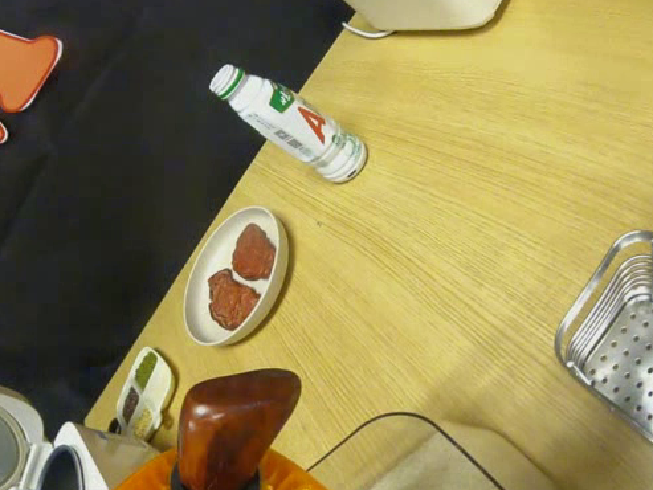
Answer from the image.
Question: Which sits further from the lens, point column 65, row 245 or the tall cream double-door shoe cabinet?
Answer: not in this picture

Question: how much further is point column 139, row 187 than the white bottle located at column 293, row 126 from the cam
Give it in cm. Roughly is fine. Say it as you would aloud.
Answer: twenty-seven centimetres

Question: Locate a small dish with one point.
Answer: column 143, row 390

